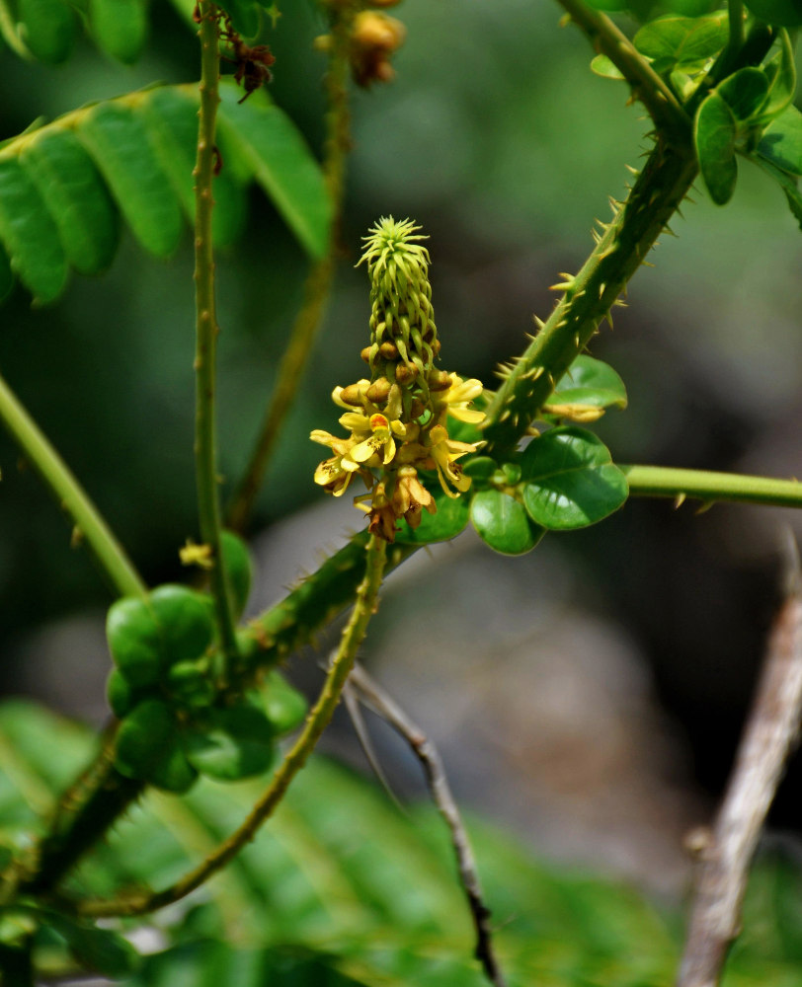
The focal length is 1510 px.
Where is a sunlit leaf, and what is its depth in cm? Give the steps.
Position in the image: (716, 148)
Edges: (712, 93), (721, 204)
Size in pixels = sqrt((721 - 712)^2 + (204 - 93)^2) = 111 px
True size ≈ 1.9 cm
Distance = focal length * true size / size in pixels = 1510 * 1.9 / 111 = 25.8 cm
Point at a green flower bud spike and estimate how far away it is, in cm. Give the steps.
Position in the image: (399, 394)
Edges: (390, 539), (405, 219)
Size in pixels = sqrt((405 - 390)^2 + (539 - 219)^2) = 320 px
True size ≈ 5.2 cm
Distance = focal length * true size / size in pixels = 1510 * 5.2 / 320 = 24.5 cm
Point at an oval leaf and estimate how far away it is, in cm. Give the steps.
Position in the image: (132, 175)
Edges: (99, 104), (172, 252)
Size in pixels = sqrt((172 - 99)^2 + (252 - 104)^2) = 165 px
True size ≈ 3.7 cm
Distance = focal length * true size / size in pixels = 1510 * 3.7 / 165 = 33.9 cm
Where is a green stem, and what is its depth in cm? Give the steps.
Position in the image: (290, 758)
Edges: (145, 912), (385, 542)
Size in pixels = sqrt((385 - 145)^2 + (912 - 542)^2) = 441 px
True size ≈ 8.1 cm
Distance = focal length * true size / size in pixels = 1510 * 8.1 / 441 = 27.7 cm
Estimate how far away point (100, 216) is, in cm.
32.8
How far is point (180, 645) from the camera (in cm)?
31.9
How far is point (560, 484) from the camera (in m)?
0.274
